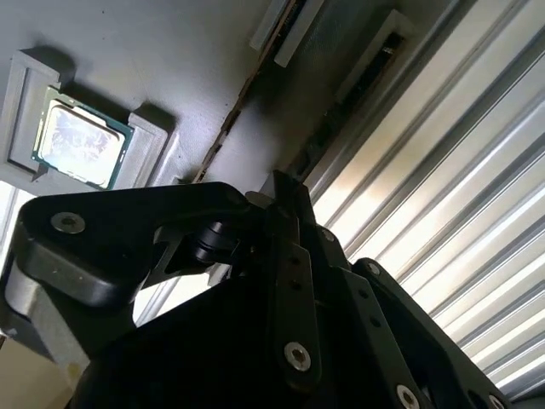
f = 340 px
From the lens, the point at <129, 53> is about 137 millimeters away.
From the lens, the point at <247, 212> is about 109 millimeters away.
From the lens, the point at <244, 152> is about 158 millimeters away.
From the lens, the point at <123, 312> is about 70 millimeters away.
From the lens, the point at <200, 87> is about 144 millimeters away.
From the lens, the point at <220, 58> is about 138 millimeters away.
